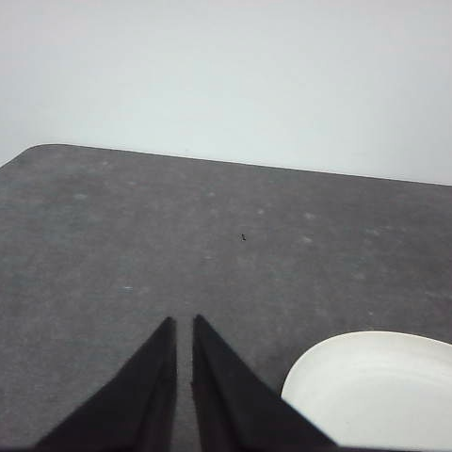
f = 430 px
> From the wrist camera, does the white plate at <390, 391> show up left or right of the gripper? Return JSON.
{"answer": "right"}
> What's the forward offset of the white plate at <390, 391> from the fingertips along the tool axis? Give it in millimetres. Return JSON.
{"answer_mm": 142}
